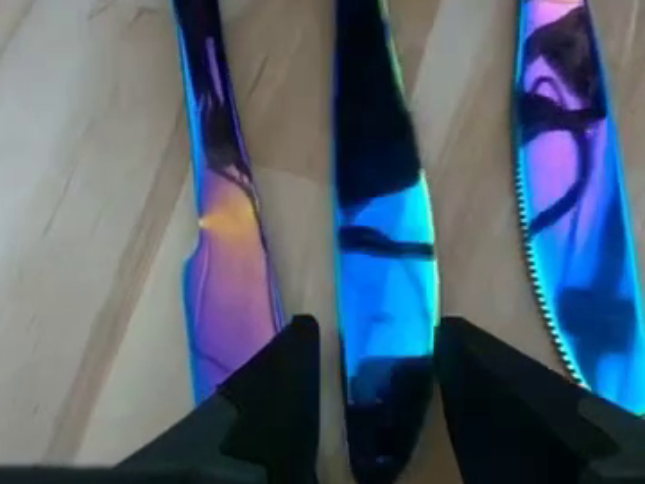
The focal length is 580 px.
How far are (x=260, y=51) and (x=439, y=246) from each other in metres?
0.064

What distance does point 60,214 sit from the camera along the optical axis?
0.133 m

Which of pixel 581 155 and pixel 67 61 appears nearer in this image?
pixel 581 155

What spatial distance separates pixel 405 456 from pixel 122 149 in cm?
9.2

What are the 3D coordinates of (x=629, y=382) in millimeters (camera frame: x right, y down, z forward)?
(56, 26, 105)

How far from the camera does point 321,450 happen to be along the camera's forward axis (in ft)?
0.361

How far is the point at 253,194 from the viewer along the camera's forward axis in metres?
0.124

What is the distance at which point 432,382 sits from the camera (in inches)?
4.28

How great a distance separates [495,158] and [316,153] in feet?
0.126

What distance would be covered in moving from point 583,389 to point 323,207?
6.6 centimetres

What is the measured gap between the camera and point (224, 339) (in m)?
0.114

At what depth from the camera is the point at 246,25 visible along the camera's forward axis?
141 millimetres

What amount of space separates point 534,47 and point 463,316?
0.062 metres

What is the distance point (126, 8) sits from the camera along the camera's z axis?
148mm

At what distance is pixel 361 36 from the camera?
0.132 metres

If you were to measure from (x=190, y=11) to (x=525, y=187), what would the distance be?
88mm

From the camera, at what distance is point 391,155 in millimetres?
121

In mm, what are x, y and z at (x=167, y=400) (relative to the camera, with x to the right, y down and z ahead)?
(-31, 32, 117)

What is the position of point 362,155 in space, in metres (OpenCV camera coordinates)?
(0.008, -0.018, 0.122)

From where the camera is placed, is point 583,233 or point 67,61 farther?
point 67,61
